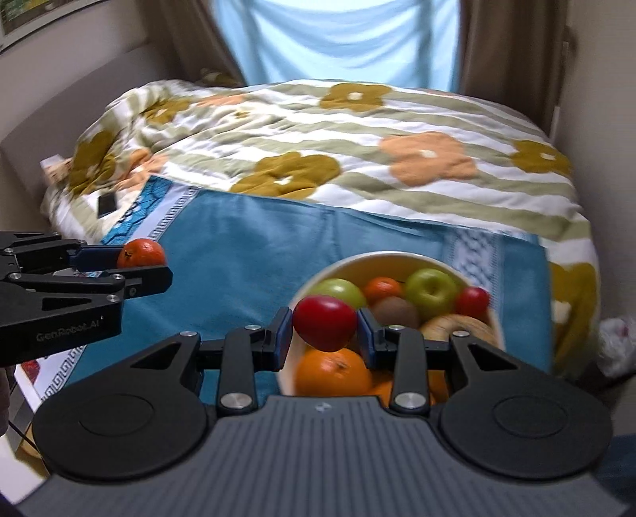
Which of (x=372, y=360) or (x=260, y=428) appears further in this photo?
(x=372, y=360)

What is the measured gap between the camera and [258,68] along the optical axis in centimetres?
149.1

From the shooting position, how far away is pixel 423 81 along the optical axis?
129.5 cm

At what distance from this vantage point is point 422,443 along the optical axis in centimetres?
4.3

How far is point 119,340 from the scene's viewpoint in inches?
11.31

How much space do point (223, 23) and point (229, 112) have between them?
81.0 cm

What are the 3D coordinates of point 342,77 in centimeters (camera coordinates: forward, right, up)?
(140.3, 11.3, 88.6)

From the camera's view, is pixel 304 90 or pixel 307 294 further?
pixel 304 90

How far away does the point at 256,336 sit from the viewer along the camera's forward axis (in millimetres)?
100

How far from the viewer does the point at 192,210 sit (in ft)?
1.411

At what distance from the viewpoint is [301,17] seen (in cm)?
119.7

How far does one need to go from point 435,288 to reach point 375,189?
0.503 metres

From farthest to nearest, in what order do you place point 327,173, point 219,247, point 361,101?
point 361,101 > point 327,173 > point 219,247

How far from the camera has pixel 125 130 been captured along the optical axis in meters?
0.921

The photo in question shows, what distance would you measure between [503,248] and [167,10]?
193.2cm

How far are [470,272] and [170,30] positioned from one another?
6.283 ft

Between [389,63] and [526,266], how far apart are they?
1.367m

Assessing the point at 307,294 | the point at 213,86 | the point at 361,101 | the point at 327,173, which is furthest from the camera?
the point at 213,86

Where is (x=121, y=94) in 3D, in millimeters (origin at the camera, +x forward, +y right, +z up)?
(1132, -1043, 780)

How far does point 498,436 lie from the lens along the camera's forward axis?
4.0 centimetres

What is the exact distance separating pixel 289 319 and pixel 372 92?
1.136m

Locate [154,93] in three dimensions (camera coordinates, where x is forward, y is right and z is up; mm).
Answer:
(1081, -774, 695)

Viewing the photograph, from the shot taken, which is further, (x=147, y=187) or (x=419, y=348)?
(x=147, y=187)
